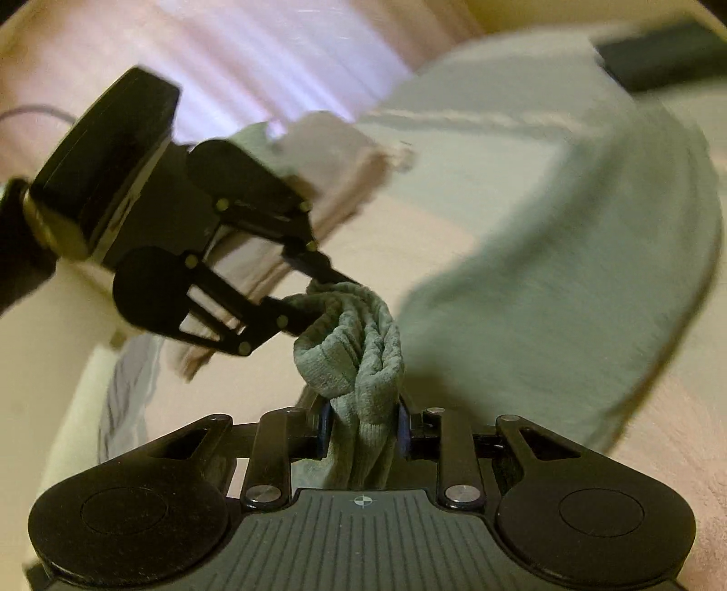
| 3D distance between pixel [564, 79] and pixel [585, 258] | 0.403 m |
| 3D distance between pixel [116, 371] and pixel [83, 362] | 0.282 m |
| 3D distance between pixel [555, 448] and pixel [295, 69] | 1.763 m |
| pixel [585, 258] camera depth | 0.199 m |
| distance from camera to pixel [116, 371] | 1.126 m |
